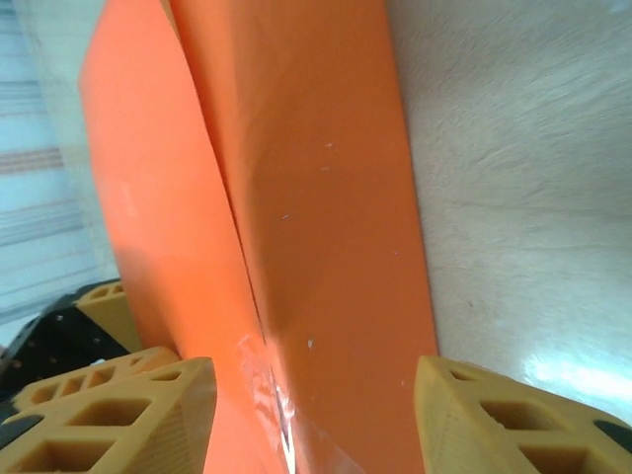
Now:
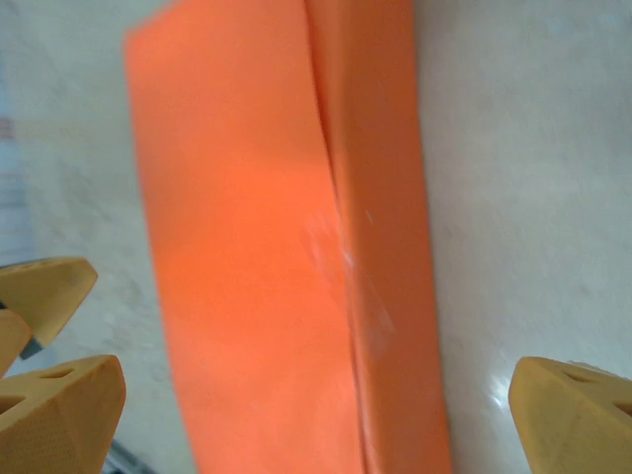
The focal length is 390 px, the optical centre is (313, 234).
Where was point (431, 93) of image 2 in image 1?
[428, 111]
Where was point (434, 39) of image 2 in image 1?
[423, 32]
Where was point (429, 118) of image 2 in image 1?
[429, 147]
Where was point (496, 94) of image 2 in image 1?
[522, 110]
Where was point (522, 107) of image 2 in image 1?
[567, 129]
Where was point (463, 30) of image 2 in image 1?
[464, 14]
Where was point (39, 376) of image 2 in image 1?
on the gripper
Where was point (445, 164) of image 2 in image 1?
[458, 212]
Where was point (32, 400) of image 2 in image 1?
on the gripper
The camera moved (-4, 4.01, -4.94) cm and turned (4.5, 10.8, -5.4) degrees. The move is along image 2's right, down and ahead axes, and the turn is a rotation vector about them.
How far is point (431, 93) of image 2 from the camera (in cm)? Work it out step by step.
Match in image 1: (428, 111)
Lens distortion: small
Without the rotation = (428, 111) rotated by (-4.5, -10.8, 5.4) degrees = (359, 155)
Parallax in x = 359 - 431 = -72 px
Pixels from centre = 359 - 313 = 46 px
Depth = (focal length * move right - pixels from centre * move ahead) / parallax = (390 * (-4) - 46 * (-4.94)) / (-72) = (-1560 - (-227.24)) / (-72) = -1332.76 / (-72) = 18.5 cm
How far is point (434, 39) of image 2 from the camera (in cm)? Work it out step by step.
Match in image 1: (423, 32)
Lens distortion: small
Without the rotation = (423, 32) rotated by (-4.5, -10.8, 5.4) degrees = (360, 83)
Parallax in x = 360 - 434 = -74 px
Pixels from centre = 360 - 313 = 47 px
Depth = (focal length * move right - pixels from centre * move ahead) / parallax = (390 * (-4) - 47 * (-4.94)) / (-74) = (-1560 - (-232.18)) / (-74) = -1327.82 / (-74) = 17.9 cm
